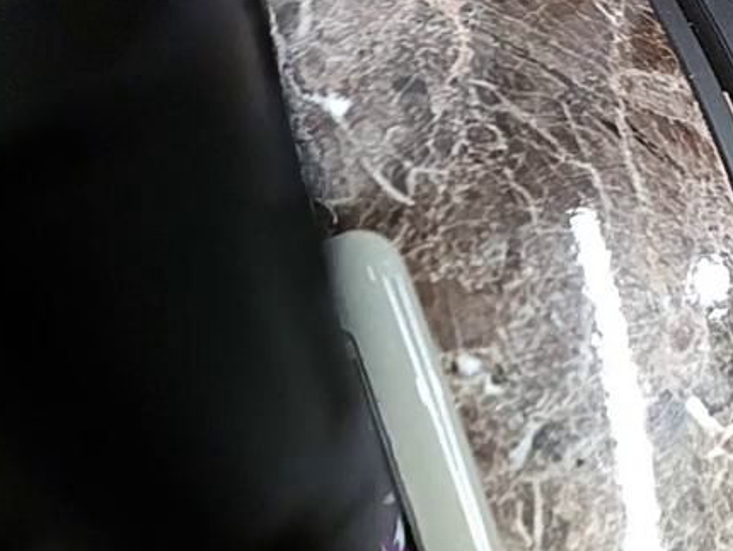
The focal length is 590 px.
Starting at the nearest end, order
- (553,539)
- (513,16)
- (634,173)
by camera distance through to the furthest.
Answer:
(553,539)
(634,173)
(513,16)

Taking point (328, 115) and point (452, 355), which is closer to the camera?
point (452, 355)

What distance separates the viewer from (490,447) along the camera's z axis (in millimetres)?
123

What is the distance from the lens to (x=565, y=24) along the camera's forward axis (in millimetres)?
156

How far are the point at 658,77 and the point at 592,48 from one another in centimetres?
2.1

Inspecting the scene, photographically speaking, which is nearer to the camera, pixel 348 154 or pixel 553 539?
pixel 553 539

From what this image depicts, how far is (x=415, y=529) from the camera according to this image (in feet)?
0.327

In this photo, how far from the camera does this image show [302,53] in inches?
6.51

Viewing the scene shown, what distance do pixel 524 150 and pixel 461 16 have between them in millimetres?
50

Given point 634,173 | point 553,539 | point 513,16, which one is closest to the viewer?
point 553,539

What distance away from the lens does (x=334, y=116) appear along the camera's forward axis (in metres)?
0.156

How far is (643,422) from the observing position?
4.68 inches

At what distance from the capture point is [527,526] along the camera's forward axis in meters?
0.116

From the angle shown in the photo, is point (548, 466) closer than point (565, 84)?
Yes

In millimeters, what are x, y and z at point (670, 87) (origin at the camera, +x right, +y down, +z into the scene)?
(86, -53, 145)

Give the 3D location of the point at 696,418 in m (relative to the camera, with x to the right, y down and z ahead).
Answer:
(0.076, 0.032, 0.117)

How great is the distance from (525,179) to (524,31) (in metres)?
0.050

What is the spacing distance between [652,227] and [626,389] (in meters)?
0.041

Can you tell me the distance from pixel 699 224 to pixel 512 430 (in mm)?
71

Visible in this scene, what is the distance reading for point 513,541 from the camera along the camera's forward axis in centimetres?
11.5

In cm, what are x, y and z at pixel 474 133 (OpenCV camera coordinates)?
(2.8, -3.7, 14.8)

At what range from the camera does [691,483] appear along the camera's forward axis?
0.113 meters

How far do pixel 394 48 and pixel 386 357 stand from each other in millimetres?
96
